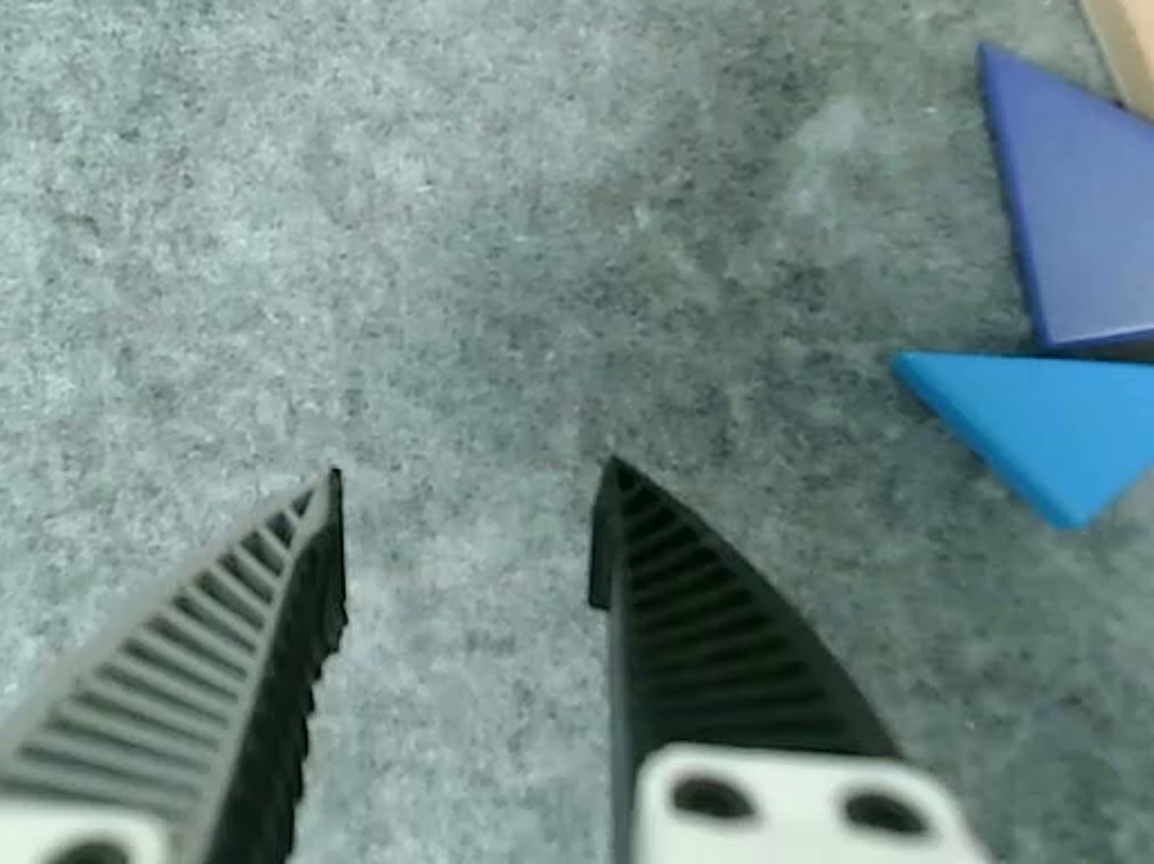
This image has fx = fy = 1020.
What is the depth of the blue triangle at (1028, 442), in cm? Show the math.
Actual size ~ 1.8 cm
Edges: (1026, 501), (1033, 358)
Size in pixels = sqrt((1033 - 1026)**2 + (501 - 358)**2) = 143 px
Distance = focal length * actual size / size in pixels = 1020 * 1.8 / 143 = 12.8 cm
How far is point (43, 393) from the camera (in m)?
0.156
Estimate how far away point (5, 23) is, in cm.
15.9
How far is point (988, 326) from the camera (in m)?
0.142
